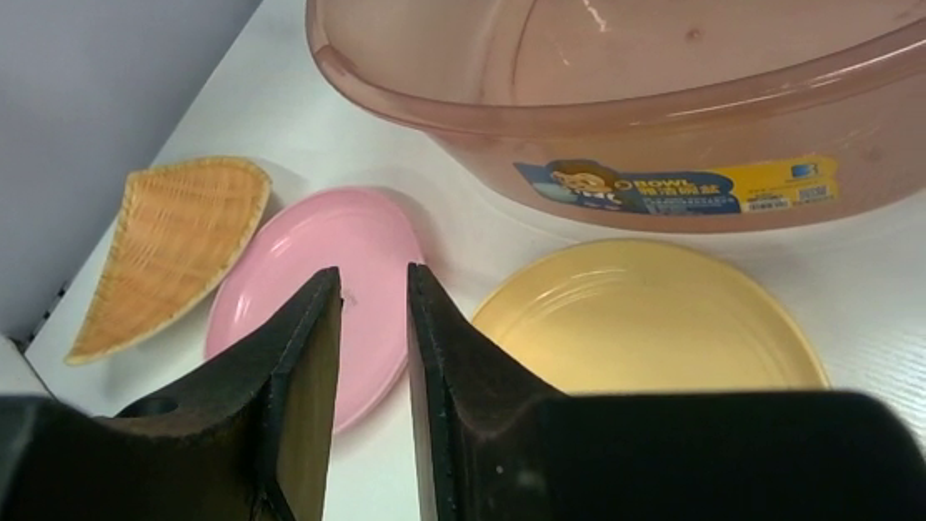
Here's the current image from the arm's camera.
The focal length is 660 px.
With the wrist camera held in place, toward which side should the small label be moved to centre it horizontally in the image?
left
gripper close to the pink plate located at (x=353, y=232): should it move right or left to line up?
left
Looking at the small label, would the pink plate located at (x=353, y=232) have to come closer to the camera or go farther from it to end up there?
closer
